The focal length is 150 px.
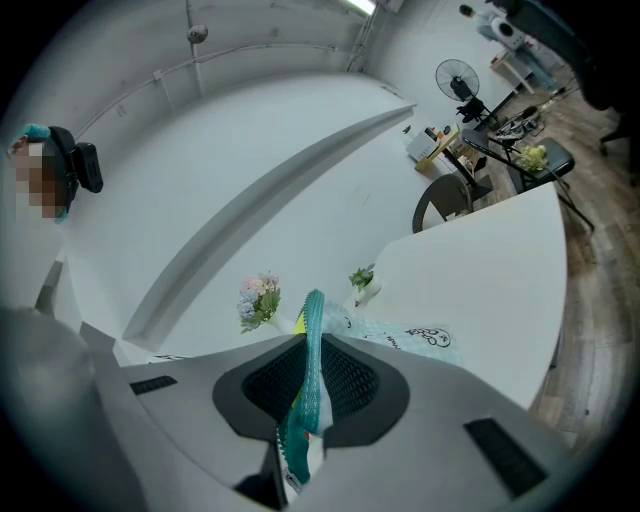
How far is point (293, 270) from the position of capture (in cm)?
77.7

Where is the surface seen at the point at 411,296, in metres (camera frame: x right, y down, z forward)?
(0.201, 0.080, 0.287)

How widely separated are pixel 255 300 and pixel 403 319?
1.214 ft

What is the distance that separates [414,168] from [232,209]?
1.751m

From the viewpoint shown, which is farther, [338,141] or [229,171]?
[338,141]

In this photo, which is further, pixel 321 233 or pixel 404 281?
pixel 321 233

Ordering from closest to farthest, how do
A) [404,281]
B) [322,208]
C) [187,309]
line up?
[404,281], [187,309], [322,208]

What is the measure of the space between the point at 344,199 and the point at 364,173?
1.210 feet

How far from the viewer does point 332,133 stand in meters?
0.942

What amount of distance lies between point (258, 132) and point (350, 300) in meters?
1.155

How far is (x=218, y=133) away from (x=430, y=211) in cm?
163.1

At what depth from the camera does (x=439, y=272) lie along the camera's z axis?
254 mm

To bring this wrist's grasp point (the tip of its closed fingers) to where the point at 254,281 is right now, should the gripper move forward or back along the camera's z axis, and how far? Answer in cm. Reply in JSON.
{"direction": "forward", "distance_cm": 32.7}

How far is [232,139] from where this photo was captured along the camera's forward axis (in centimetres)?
74.0

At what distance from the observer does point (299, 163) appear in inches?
35.74

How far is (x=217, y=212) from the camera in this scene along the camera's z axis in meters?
0.617

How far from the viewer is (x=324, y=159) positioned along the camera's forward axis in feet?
3.402

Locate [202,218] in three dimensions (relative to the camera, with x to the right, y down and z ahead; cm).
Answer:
(-52.8, -18.8, 58.9)

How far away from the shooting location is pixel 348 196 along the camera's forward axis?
0.986 metres

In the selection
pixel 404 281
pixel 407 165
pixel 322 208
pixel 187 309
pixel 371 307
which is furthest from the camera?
pixel 407 165

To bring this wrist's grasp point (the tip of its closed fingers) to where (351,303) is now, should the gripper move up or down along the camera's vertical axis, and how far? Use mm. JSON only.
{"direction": "down", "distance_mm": 112}

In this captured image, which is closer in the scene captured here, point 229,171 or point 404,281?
point 404,281

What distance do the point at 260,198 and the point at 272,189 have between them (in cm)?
9.8

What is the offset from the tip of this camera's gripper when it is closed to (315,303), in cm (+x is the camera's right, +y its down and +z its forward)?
(0.6, -1.3, 2.6)

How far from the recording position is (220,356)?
64 millimetres

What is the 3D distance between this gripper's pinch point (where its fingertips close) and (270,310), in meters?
0.391

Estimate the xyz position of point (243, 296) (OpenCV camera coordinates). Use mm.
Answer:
(-209, 106, 400)
